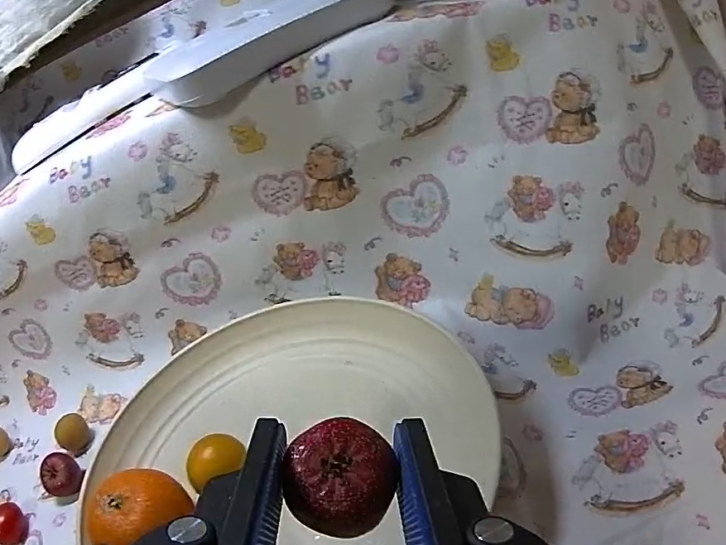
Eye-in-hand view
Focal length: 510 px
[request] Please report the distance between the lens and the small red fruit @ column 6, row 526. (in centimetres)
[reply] 23.0 centimetres.
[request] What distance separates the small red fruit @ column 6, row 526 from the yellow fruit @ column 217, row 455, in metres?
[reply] 0.158 metres.
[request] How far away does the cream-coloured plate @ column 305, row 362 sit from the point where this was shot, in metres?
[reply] 0.266 metres.
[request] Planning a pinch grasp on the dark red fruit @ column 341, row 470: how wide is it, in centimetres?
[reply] 2.7 centimetres.
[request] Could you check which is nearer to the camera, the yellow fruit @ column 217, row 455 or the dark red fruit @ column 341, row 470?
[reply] The dark red fruit.
